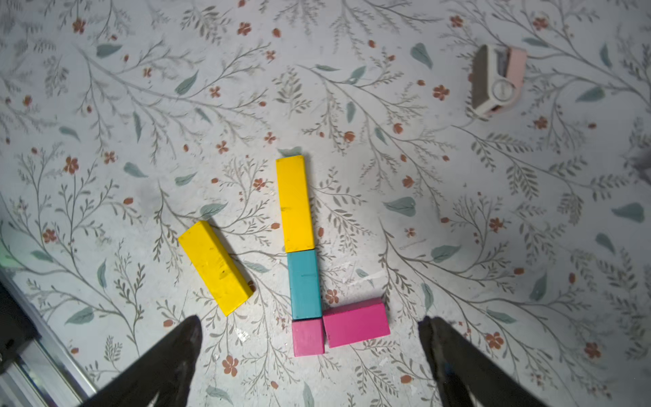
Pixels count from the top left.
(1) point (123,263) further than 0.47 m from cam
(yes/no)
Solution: No.
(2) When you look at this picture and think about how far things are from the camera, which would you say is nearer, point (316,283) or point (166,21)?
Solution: Point (316,283).
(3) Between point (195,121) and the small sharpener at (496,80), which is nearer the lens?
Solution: The small sharpener at (496,80).
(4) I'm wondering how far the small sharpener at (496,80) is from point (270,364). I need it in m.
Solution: About 0.346 m.
